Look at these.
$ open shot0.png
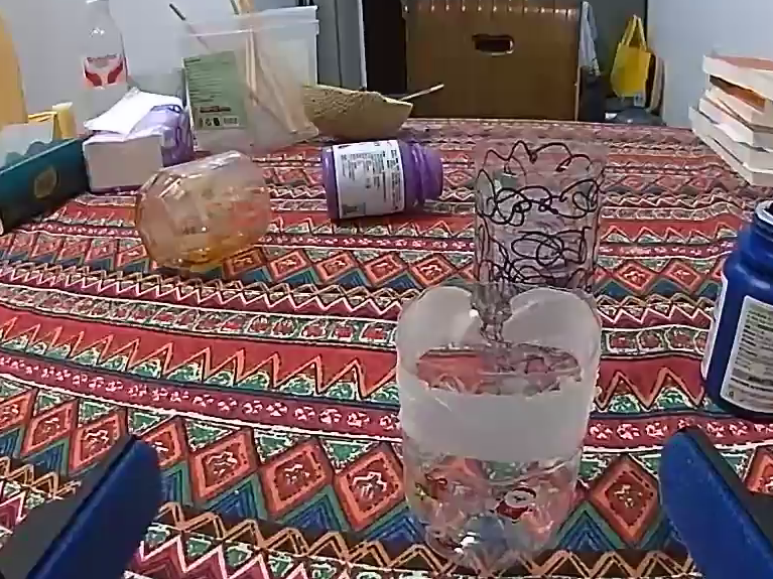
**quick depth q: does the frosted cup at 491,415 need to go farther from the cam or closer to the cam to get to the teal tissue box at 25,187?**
farther

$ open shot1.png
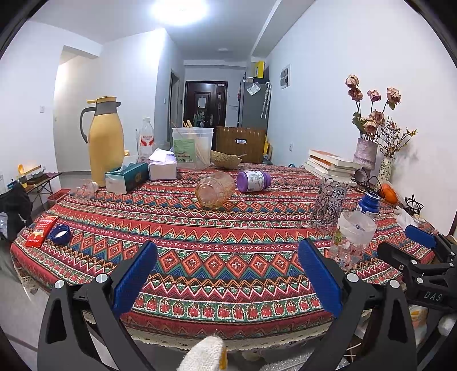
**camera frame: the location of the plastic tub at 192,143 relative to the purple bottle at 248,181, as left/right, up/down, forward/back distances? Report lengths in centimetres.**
left: 19.6, up: 16.1, forward: 17.5

